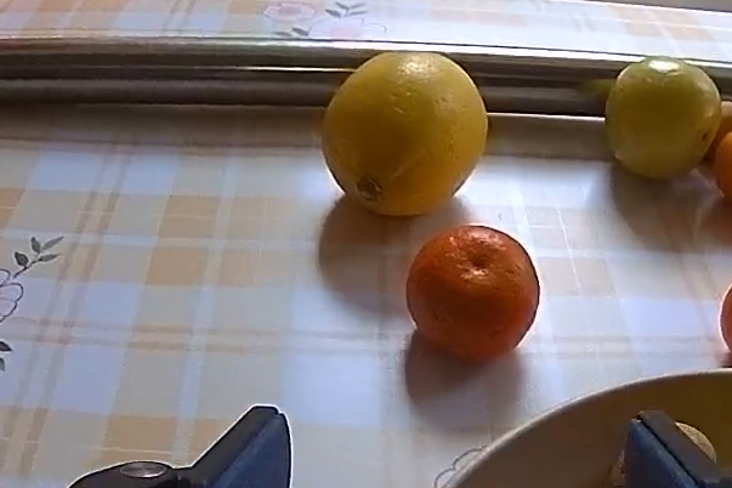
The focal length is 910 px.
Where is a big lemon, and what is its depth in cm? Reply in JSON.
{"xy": [404, 132], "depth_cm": 29.3}
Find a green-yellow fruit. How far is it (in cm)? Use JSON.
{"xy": [662, 118], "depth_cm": 33.5}
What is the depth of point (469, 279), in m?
0.253
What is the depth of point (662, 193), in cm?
35.0
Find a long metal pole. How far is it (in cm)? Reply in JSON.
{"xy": [107, 78], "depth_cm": 35.2}
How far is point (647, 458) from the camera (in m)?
0.128
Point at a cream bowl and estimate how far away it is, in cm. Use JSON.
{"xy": [471, 474], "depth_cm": 19.9}
